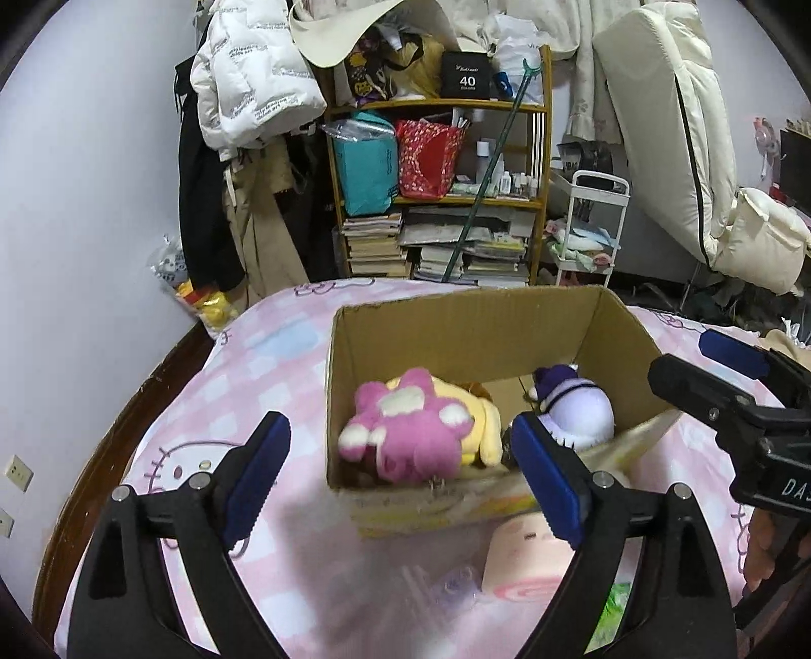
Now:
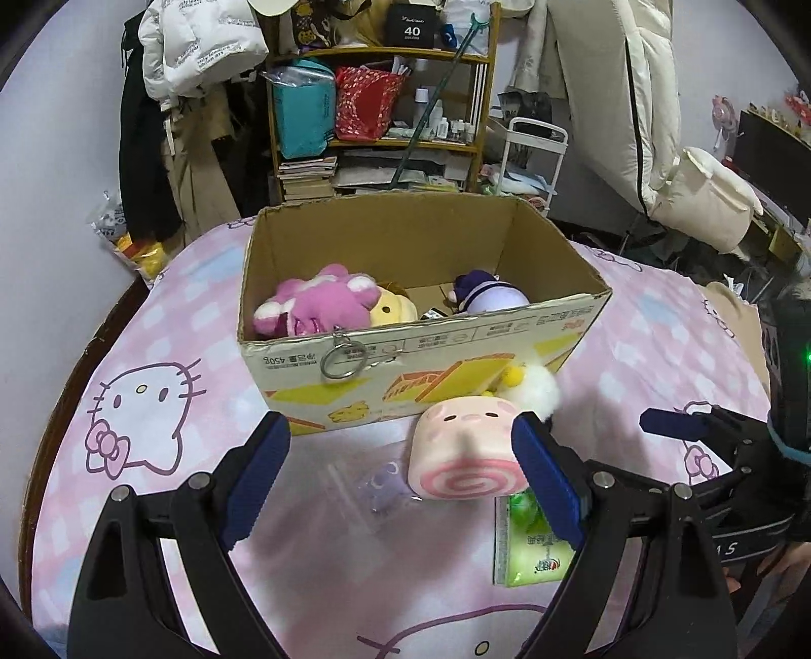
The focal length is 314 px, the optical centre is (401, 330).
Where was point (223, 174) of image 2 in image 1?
[286, 227]
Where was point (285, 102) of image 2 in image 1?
[347, 157]
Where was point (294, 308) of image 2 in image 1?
[384, 442]
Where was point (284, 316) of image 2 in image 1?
[373, 448]
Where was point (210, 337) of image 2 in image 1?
hidden
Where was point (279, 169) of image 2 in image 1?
[343, 225]
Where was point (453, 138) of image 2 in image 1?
[517, 193]
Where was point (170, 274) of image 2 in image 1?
[233, 342]
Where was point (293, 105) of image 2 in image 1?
[355, 160]
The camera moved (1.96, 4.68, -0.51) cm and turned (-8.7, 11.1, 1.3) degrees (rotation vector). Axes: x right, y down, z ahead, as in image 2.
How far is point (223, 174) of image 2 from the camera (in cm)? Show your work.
Same point in image 1: (286, 227)
Lens distortion: too large to triangulate
Depth by eye: about 81.8 cm
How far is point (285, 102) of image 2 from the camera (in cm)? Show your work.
Same point in image 1: (347, 157)
Lens distortion: too large to triangulate
Depth by eye: about 68.0 cm
